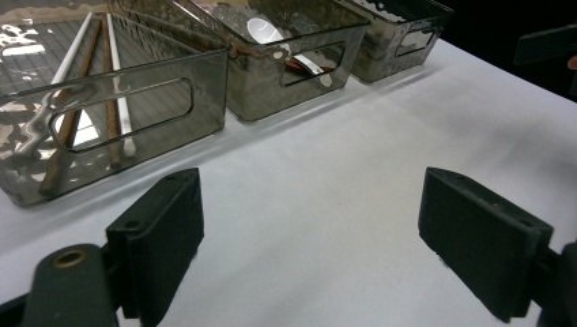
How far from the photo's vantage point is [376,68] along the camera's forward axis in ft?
1.158

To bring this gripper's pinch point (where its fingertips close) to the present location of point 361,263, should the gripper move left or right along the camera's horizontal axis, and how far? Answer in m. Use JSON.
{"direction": "right", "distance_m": 0.039}

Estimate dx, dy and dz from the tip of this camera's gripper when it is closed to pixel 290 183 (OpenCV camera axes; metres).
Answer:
(-0.008, 0.008, 0.120)

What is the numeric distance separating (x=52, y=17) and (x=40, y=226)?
0.916 feet

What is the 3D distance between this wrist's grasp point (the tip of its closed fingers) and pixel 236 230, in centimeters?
10.0

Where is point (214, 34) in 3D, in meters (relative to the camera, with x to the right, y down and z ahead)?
(-0.057, -0.100, 0.228)

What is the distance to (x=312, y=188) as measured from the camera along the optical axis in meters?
0.234

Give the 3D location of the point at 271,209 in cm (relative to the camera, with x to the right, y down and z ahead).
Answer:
(-1.2, 3.2, 21.3)

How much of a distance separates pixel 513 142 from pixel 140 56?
42.9 centimetres

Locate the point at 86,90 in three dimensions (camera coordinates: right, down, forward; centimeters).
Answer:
(-10.8, -3.9, 15.6)

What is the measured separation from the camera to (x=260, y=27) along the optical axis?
1.199 ft

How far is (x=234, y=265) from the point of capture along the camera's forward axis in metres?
0.180

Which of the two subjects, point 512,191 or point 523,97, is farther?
point 523,97

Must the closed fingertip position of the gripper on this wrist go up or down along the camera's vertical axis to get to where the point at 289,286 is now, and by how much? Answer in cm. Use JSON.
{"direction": "down", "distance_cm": 6.6}

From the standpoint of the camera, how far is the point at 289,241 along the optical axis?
19.7cm

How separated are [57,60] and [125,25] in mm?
91

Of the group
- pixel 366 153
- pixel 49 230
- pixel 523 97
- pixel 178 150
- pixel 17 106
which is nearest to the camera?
pixel 17 106

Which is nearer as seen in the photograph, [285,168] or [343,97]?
[285,168]

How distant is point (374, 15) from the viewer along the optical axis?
321 mm

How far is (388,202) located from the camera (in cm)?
23.8

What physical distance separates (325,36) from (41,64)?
264 millimetres

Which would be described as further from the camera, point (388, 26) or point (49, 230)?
point (388, 26)

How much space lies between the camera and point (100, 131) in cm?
22.4

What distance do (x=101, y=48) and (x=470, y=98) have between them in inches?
17.73

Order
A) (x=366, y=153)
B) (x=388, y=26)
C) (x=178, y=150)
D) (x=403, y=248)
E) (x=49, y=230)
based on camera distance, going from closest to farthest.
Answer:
1. (x=49, y=230)
2. (x=403, y=248)
3. (x=178, y=150)
4. (x=366, y=153)
5. (x=388, y=26)

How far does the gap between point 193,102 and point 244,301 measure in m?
0.138

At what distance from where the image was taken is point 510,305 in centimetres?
6.7
